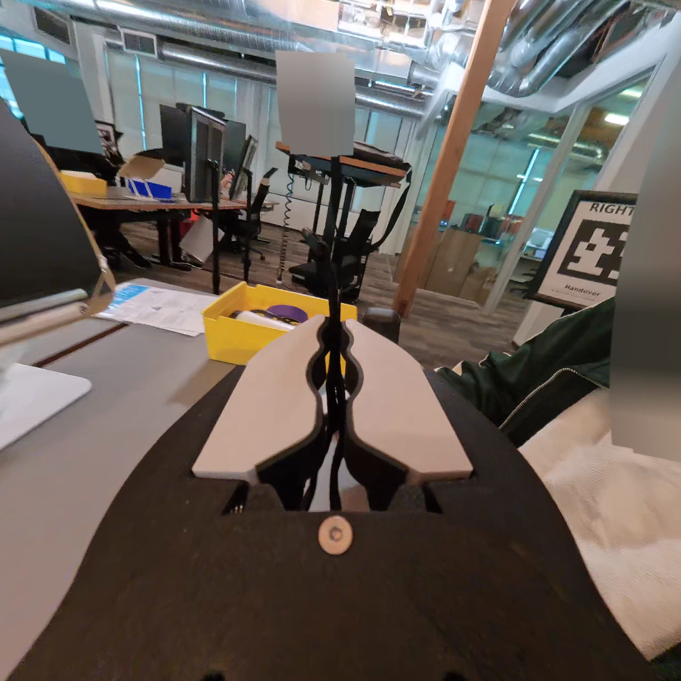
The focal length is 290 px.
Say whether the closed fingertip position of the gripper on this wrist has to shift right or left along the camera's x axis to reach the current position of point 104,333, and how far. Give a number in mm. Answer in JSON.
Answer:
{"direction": "left", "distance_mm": 461}

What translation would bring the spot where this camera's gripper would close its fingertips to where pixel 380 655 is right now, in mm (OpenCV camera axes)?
(7, 51, -106)

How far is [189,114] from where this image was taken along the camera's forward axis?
3.366 ft

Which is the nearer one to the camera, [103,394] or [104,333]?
[103,394]

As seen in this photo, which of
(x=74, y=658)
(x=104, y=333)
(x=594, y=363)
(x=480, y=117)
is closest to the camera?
(x=74, y=658)

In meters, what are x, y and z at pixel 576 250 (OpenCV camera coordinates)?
(0.667, -0.254, 0.809)

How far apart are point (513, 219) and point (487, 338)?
7.539 feet

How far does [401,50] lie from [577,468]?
16.622 feet

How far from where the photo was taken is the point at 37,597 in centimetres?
22.7

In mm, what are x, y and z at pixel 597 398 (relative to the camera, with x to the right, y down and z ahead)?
(275, 62, 306)

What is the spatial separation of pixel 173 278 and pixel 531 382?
3.159 m

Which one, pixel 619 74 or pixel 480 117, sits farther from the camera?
pixel 480 117

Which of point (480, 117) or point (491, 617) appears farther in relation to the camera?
point (480, 117)

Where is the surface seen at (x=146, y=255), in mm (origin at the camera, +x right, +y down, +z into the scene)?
(-2245, -984, 3309)

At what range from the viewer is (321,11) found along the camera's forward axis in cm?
350.2

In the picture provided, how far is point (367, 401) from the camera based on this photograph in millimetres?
82

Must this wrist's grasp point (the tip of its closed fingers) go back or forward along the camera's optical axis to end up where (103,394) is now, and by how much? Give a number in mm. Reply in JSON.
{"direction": "forward", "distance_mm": 280}

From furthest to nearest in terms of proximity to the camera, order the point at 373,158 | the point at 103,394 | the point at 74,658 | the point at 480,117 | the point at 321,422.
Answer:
the point at 480,117 > the point at 373,158 > the point at 103,394 > the point at 321,422 > the point at 74,658

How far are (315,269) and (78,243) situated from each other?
2000mm

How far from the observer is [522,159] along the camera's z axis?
4.771 metres

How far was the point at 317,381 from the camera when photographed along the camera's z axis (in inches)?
3.99

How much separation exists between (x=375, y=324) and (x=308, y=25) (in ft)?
16.721

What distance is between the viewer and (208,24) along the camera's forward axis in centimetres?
410.5

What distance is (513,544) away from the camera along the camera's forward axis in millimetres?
52

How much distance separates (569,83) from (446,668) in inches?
196.54

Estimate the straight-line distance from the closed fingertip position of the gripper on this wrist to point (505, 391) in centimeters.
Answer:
40.6

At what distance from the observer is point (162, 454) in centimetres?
6.8
